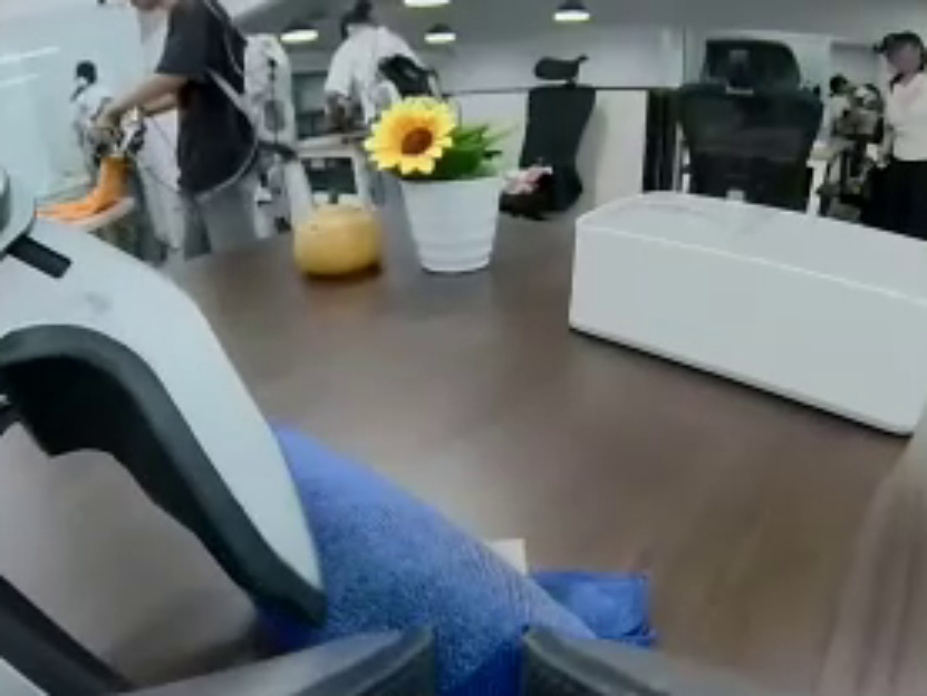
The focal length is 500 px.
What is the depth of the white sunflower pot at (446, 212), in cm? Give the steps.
True span ≈ 9.0 cm
Edge pixels: (409, 229), (495, 222)
Span in the image = sqrt((495 - 409)^2 + (229 - 222)^2) = 86 px
Depth = focal length * true span / span in the image = 500 * 9.0 / 86 = 52.3 cm
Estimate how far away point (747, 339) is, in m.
0.299
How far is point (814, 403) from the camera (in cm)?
28.3
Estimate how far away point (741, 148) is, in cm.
158.6
